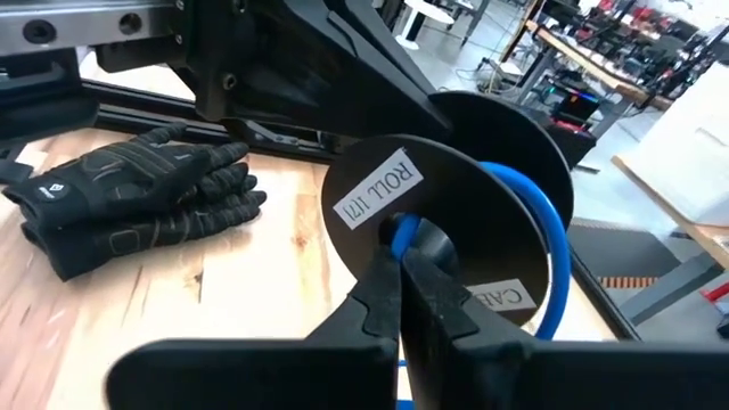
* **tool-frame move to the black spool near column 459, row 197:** 1.4 centimeters to the right / 2.5 centimeters up / 0.9 centimeters back
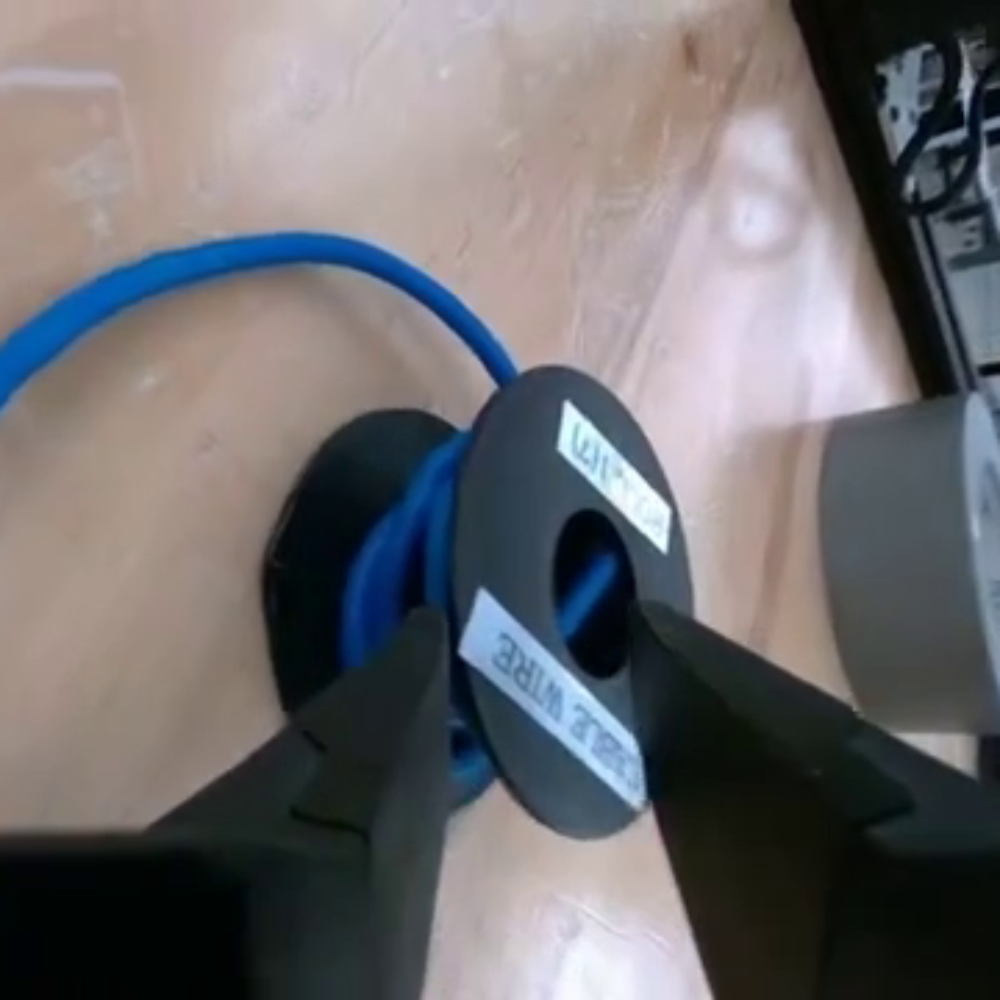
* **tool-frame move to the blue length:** 1.3 centimeters to the left / 1.1 centimeters up / 1.0 centimeters forward
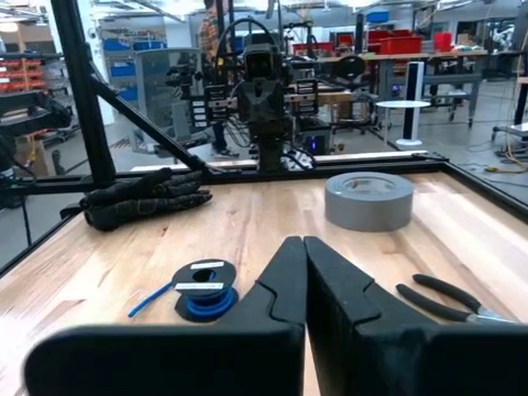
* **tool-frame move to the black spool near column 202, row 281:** 8.2 centimeters to the left / 16.4 centimeters down / 23.2 centimeters forward
